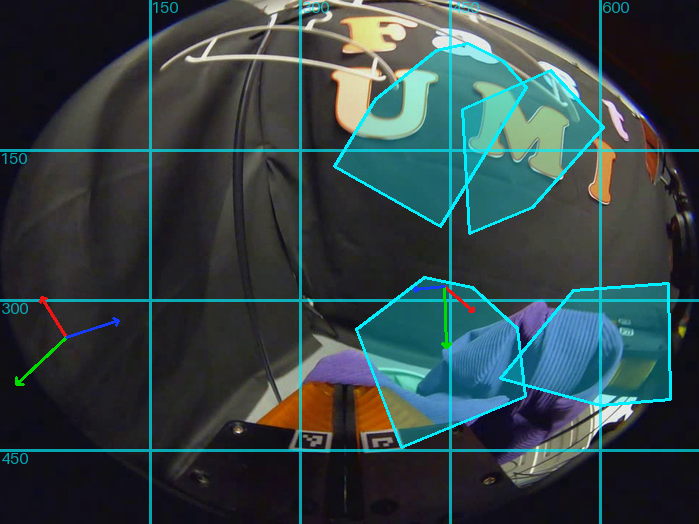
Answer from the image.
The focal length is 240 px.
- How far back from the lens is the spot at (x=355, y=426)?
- 2.9 inches
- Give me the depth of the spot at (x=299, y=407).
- 3.4 inches
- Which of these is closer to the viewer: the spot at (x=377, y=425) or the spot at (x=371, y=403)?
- the spot at (x=377, y=425)
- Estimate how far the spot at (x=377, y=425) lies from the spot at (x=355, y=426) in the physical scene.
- 0.4 inches
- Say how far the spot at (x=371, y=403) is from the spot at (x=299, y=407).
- 1.4 inches
